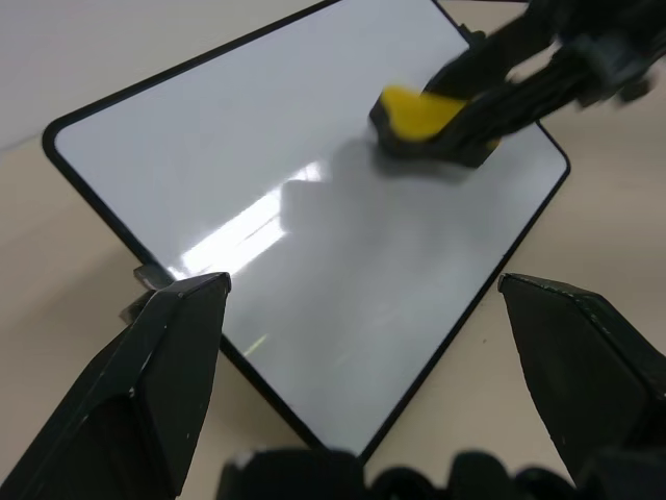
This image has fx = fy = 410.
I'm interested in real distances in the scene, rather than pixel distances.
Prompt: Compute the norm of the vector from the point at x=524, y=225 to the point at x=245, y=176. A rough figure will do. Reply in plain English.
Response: Somewhere around 0.18 meters.

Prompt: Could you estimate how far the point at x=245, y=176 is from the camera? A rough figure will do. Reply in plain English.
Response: Depth: 0.18 meters.

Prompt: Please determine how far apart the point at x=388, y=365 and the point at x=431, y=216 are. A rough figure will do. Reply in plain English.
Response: I get 0.09 meters.

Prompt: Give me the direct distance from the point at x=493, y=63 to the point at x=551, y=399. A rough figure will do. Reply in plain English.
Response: Straight line: 0.18 meters.

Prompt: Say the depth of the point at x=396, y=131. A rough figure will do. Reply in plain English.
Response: Roughly 0.20 meters.

